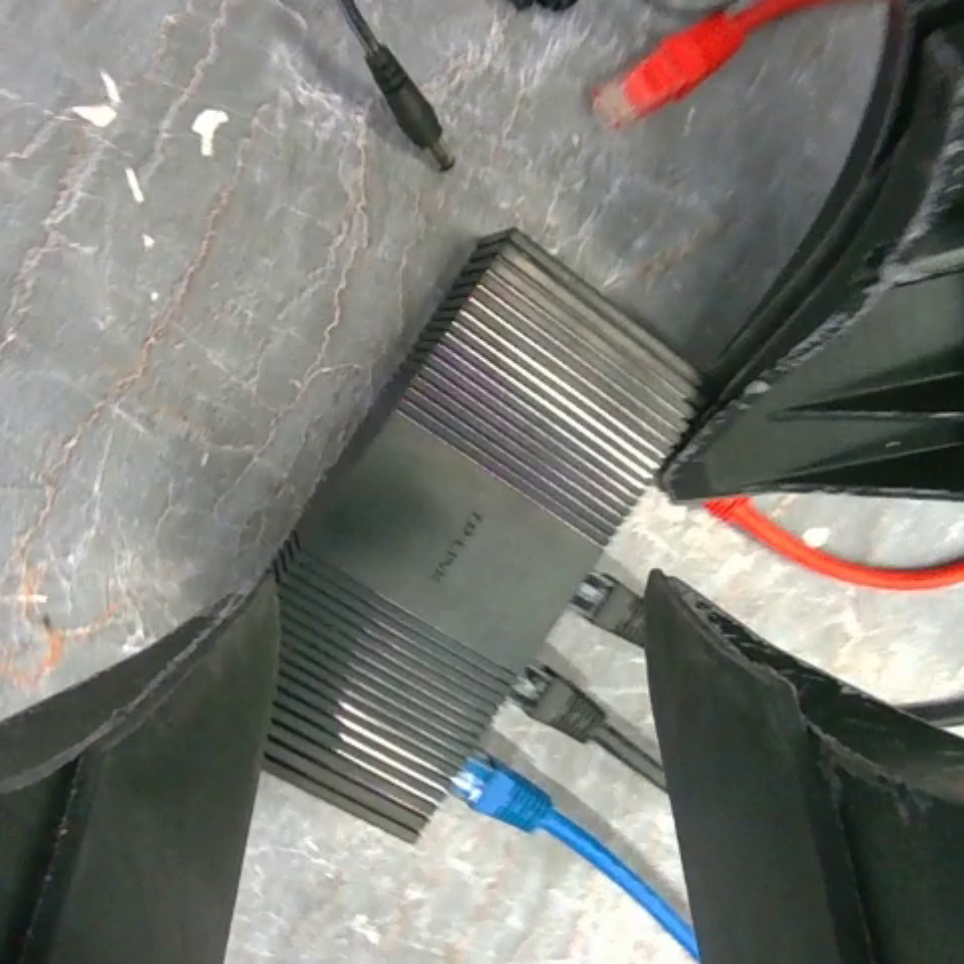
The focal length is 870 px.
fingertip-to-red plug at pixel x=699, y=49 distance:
16.3 cm
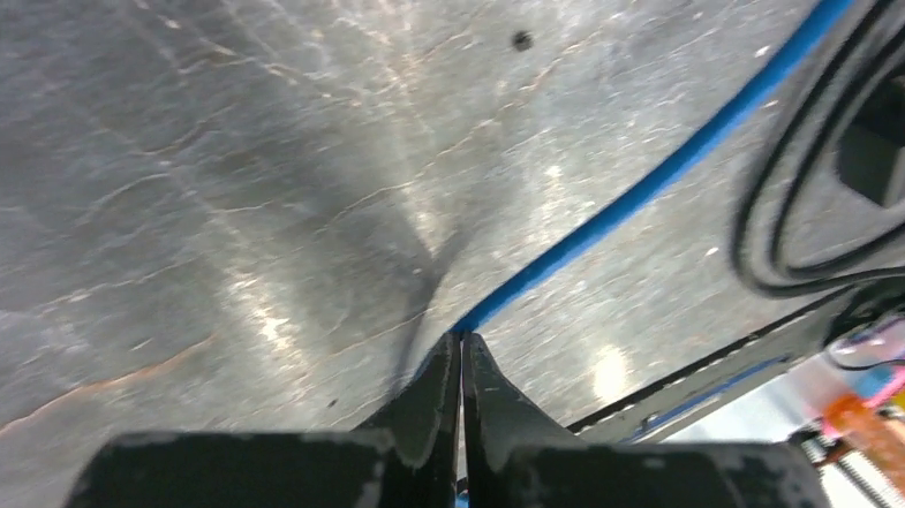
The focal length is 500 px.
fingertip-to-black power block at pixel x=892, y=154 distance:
17.1 cm
